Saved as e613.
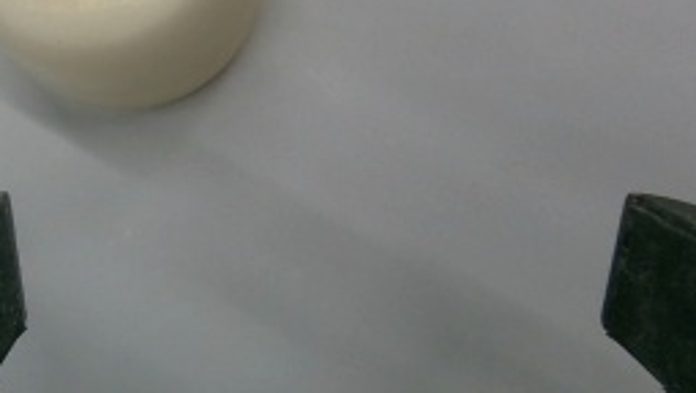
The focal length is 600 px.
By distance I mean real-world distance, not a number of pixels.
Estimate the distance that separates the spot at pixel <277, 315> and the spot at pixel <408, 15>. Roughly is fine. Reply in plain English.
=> About 0.08 metres.
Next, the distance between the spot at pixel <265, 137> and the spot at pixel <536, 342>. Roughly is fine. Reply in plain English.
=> About 0.08 metres, straight-line.
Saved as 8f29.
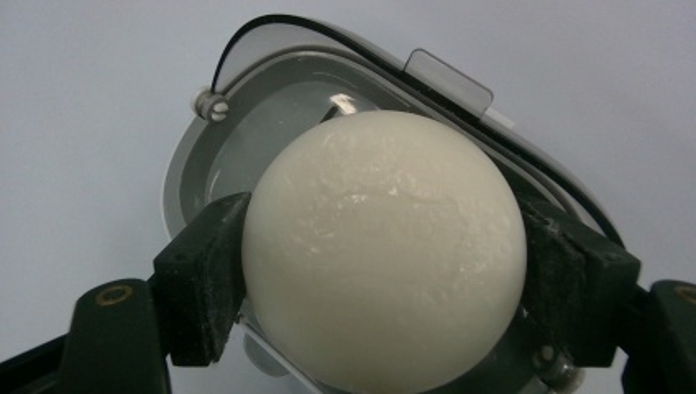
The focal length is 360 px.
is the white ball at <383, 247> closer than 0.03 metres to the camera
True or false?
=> false
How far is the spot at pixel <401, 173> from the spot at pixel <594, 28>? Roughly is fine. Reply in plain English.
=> Just about 0.14 metres.
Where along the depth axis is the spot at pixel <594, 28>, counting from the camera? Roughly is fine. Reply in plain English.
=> It's roughly 0.15 metres from the lens.
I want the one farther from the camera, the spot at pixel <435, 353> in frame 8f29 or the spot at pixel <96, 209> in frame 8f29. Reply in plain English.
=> I'd go with the spot at pixel <96, 209> in frame 8f29.
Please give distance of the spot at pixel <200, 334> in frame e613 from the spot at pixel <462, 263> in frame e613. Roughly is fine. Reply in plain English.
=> Around 0.06 metres, point to point.
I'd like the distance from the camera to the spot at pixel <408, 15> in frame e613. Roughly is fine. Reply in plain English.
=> Close to 0.15 metres.
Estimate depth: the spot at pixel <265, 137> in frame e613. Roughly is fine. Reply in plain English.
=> Approximately 0.14 metres.
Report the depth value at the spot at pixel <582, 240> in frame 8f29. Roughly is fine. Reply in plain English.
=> 0.07 metres from the camera.
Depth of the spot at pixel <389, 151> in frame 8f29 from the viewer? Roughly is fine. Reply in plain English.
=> Looks like 0.08 metres.
